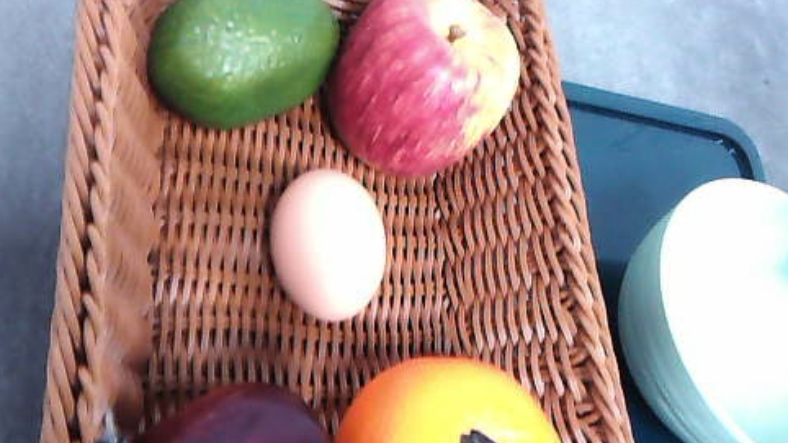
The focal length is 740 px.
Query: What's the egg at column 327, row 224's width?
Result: 4.3 cm.
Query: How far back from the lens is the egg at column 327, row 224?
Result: 27.0 cm.
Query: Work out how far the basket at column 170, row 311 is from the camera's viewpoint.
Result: 27.4 cm.
